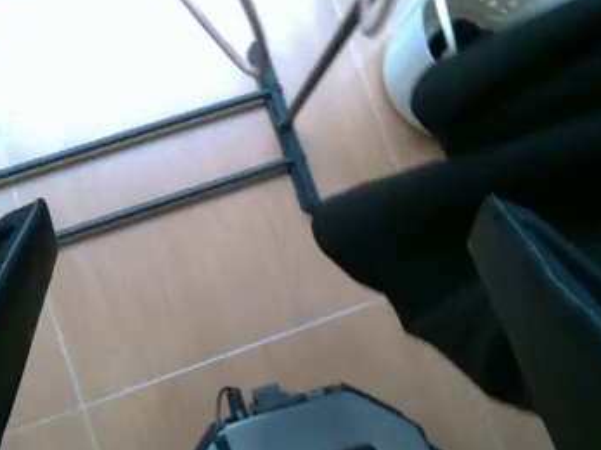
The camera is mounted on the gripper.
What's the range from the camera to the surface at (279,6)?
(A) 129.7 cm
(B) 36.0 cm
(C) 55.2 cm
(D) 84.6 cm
(A)

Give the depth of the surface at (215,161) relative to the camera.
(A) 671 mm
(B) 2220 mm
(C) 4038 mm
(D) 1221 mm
(D)

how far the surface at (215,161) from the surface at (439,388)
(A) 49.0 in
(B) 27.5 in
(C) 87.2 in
(B)

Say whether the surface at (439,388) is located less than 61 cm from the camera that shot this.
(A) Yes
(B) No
(B)

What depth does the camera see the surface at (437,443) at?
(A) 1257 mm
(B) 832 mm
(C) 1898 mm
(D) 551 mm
(A)

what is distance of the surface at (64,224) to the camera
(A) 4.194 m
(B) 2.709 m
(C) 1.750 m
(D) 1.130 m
(D)

